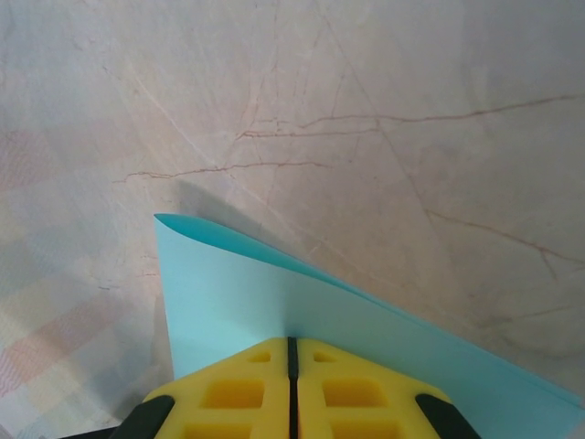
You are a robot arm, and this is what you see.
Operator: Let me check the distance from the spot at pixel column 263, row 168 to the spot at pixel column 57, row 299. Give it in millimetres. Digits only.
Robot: 157
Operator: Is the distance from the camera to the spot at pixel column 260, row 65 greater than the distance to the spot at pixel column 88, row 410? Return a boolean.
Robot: false
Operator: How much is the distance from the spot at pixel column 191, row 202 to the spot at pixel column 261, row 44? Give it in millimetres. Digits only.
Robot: 44
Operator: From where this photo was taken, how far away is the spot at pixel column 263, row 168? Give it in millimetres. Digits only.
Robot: 77
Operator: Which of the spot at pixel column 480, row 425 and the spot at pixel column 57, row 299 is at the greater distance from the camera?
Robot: spot at pixel column 57, row 299
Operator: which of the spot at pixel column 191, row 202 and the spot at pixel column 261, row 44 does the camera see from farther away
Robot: spot at pixel column 191, row 202
